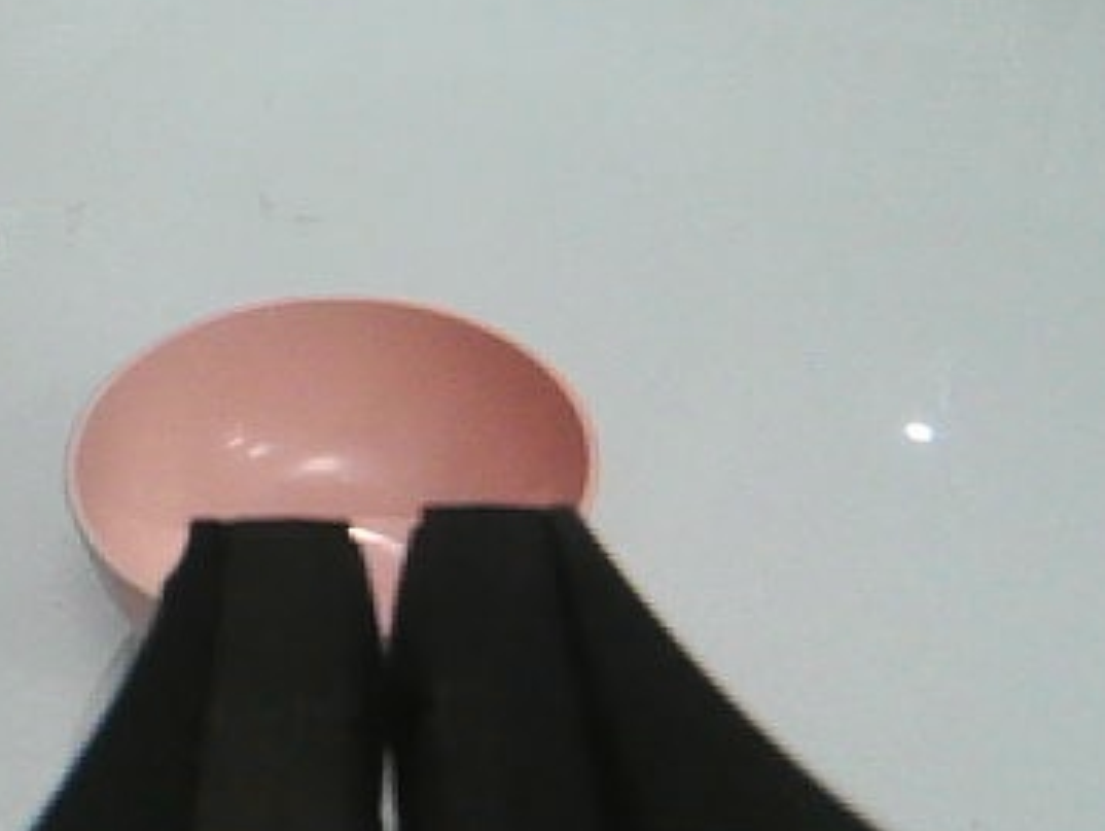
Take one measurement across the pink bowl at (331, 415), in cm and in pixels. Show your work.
Physical size ≈ 13.3 cm
Edges: (71, 444), (595, 477)
Apparent size = √((595 - 71)² + (477 - 444)²) = 525 px
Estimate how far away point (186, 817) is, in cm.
8.3
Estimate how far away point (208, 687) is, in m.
0.094
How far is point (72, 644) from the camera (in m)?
0.405
